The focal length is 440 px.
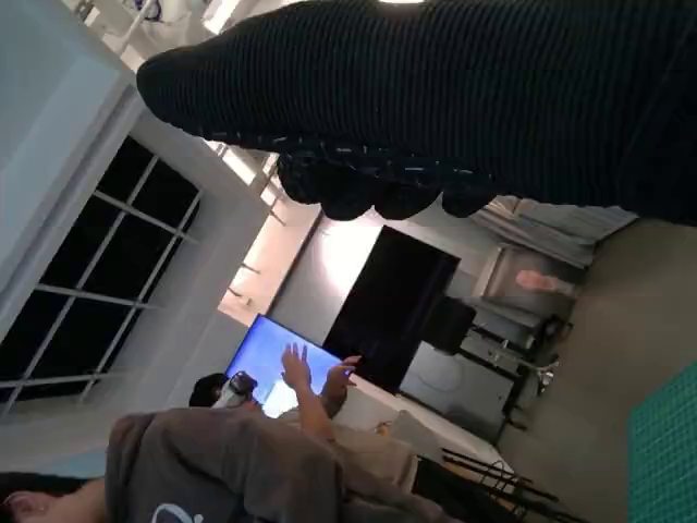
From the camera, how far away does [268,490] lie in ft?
1.795

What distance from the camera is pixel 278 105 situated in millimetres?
77

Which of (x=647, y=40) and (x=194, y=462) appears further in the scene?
(x=194, y=462)

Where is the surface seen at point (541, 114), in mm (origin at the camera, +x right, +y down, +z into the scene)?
(27, -20, 60)

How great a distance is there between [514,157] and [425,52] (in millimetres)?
20

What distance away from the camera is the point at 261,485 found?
1.811 feet

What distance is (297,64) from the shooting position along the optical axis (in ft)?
0.240

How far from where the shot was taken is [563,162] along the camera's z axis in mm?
61

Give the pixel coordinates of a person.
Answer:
(217, 457)

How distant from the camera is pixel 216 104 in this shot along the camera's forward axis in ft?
0.271

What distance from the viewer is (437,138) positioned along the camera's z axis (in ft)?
0.223

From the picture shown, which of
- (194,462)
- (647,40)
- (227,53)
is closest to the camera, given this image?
(647,40)

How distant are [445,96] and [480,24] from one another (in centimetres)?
1.1

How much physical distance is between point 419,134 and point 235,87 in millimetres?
36

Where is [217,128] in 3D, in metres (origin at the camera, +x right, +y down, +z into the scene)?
(-0.025, -0.026, 0.085)

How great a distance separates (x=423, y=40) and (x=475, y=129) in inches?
0.61

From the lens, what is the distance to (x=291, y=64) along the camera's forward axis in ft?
0.242

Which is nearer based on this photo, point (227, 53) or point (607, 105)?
point (607, 105)
